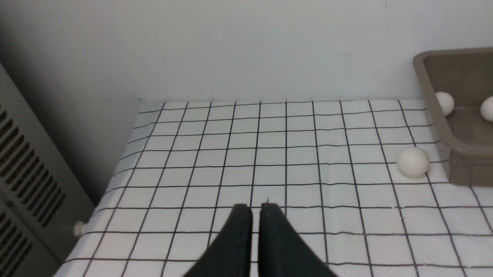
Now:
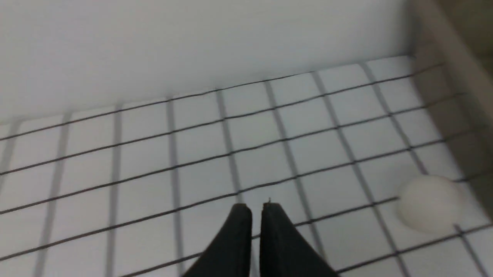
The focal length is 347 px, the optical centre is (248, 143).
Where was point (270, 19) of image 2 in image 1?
[348, 66]
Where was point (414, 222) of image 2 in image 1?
[405, 172]
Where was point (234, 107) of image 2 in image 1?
[320, 111]
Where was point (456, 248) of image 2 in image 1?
[424, 185]
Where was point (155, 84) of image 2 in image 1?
[279, 94]
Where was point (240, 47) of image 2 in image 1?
[329, 79]
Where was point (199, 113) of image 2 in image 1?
[300, 111]
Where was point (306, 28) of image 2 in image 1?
[367, 74]
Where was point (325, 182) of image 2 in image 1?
[362, 150]
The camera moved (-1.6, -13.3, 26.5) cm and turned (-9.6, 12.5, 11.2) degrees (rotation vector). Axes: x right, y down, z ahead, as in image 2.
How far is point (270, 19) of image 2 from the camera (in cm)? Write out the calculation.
Same point in image 1: (348, 66)
Lens distortion: small
Without the rotation = (348, 66) rotated by (9.6, -12.5, -11.2) degrees = (251, -5)
Disparity in y = -5 − 19 = -24 px
Pixels from centre = -5 − 143 = -148 px
Depth = (focal length × move down − pixels from centre × move ahead) / disparity = (347 × (-13.3) − (-148) × 26.5) / (-24) = (-4615.1 − (-3922)) / (-24) = -693.1 / (-24) = 28.9 cm
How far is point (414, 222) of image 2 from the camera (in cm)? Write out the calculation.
Same point in image 1: (405, 172)
Lens distortion: small
Without the rotation = (405, 172) rotated by (9.6, -12.5, -11.2) degrees = (319, 92)
Disparity in y = 92 − 222 = -130 px
Pixels from centre = 92 − 143 = -51 px
Depth = (focal length × move down − pixels from centre × move ahead) / disparity = (347 × (-13.3) − (-51) × 26.5) / (-130) = (-4615.1 − (-1351.5)) / (-130) = -3263.6 / (-130) = 25.1 cm
